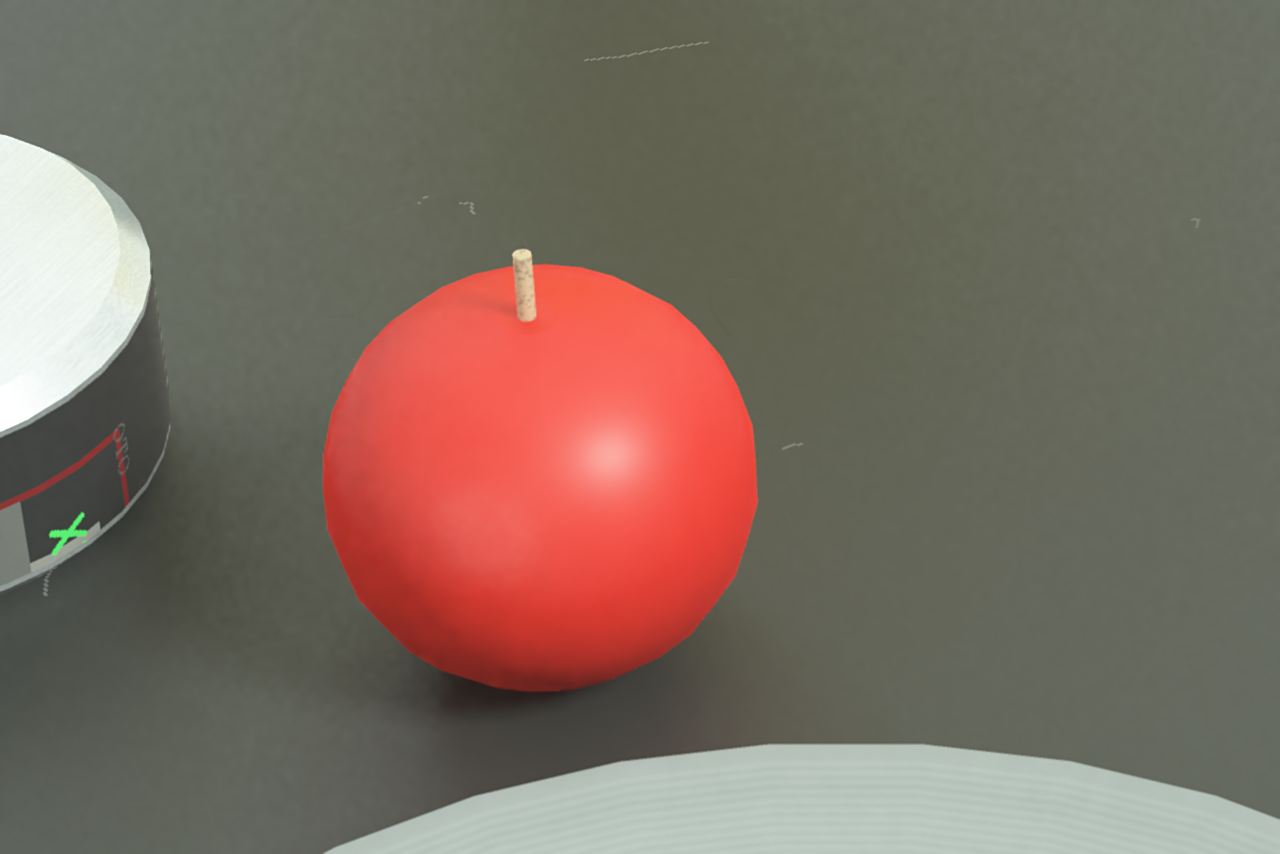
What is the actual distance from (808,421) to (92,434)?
107mm

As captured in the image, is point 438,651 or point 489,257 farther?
point 489,257

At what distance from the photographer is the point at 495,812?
651mm

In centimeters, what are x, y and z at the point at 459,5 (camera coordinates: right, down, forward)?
(-3.0, -7.1, 84.5)

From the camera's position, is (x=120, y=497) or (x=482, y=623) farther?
(x=120, y=497)

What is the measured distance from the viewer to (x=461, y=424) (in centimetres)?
66.9

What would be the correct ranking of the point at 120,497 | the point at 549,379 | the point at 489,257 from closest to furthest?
the point at 549,379, the point at 120,497, the point at 489,257

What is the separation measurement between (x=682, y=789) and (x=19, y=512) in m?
0.117

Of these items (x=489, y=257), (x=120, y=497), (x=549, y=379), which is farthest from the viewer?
(x=489, y=257)

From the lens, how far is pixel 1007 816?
2.128 ft

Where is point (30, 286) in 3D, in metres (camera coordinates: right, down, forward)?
(-0.088, -0.020, 0.726)

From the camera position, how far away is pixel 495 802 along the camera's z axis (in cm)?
65.2

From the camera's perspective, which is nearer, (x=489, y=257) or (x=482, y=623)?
(x=482, y=623)

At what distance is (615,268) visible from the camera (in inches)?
30.80

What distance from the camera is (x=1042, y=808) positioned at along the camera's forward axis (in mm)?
648

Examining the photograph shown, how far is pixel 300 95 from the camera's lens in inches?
32.52

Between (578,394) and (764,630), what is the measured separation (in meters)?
0.058

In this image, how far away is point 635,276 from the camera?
0.780 m

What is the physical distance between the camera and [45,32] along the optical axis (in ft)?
2.774

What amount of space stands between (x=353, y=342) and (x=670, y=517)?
112 millimetres

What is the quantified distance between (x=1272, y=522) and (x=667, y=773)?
0.378 ft

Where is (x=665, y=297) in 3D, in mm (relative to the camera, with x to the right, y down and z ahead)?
(4, -20, 775)
